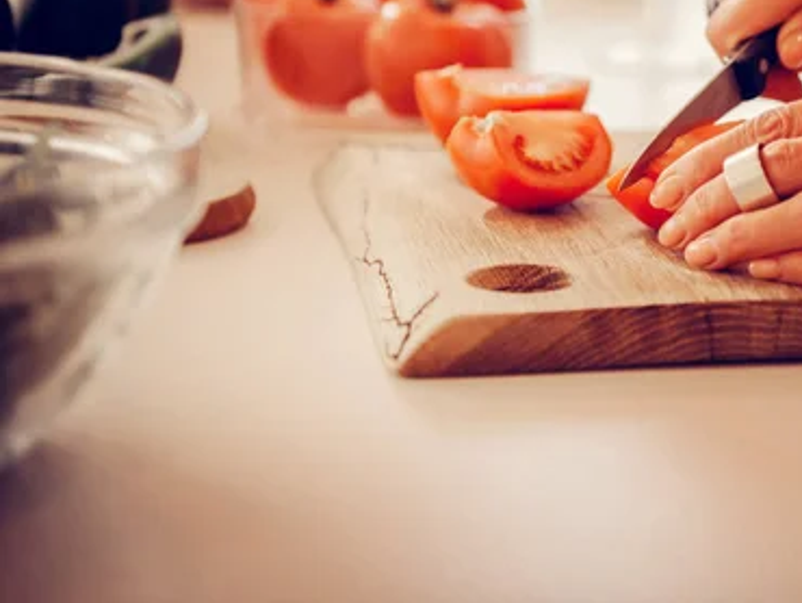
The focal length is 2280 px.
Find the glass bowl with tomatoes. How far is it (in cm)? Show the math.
Pixel: (369, 29)
Edges: (241, 50), (523, 3)
Apparent span = √((523 - 241)² + (50 - 3)²) = 286 px
Physical span ≈ 13.6 cm
Distance = focal length × physical span / apparent span = 2280 × 13.6 / 286 = 108.4 cm
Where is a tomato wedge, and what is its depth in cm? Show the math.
Pixel: (490, 94)
Edges: (417, 98), (590, 87)
Apparent span = √((590 - 417)² + (98 - 87)²) = 173 px
Physical span ≈ 7.4 cm
Distance = focal length × physical span / apparent span = 2280 × 7.4 / 173 = 97.5 cm
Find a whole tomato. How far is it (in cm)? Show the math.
Pixel: (432, 44)
Edges: (367, 68), (508, 18)
Apparent span = √((508 - 367)² + (68 - 18)²) = 150 px
Physical span ≈ 6.9 cm
Distance = focal length × physical span / apparent span = 2280 × 6.9 / 150 = 104.9 cm
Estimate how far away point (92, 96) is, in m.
0.77
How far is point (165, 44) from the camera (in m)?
0.97
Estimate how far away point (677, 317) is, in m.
0.80
